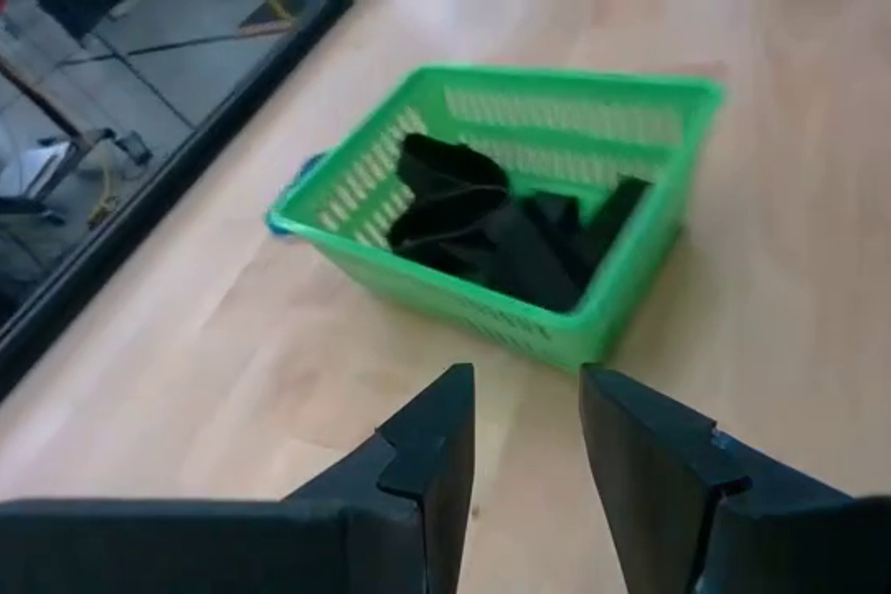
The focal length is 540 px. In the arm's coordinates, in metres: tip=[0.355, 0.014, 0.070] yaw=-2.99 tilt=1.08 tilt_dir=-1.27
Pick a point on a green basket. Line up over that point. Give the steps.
Green basket: pixel (576, 129)
Spot straight below the gripper: (580, 522)
Error right in the image ≈ 0.023 m
Error up in the image ≈ 0.146 m
Image right, in the arm's axes = (cos(yaw), sin(yaw)) = (cos(-2.99), sin(-2.99)) = (-0.989, -0.151)
Image up, in the arm's axes = (-sin(yaw), cos(yaw)) = (0.151, -0.989)
Move = error right × image right + error up × image up = 0.023 × (-0.989, -0.151) + 0.146 × (0.151, -0.989) = (-0.001, -0.148) m
New position = tip + move = (0.355, 0.014) + (-0.001, -0.148) = (0.354, -0.134) m
Distance to move = √((-0.001)² + (-0.148)²) = 0.148 m
Lined up before the move (within 0.02 m)? 0.148 ≥ 0.02, so no
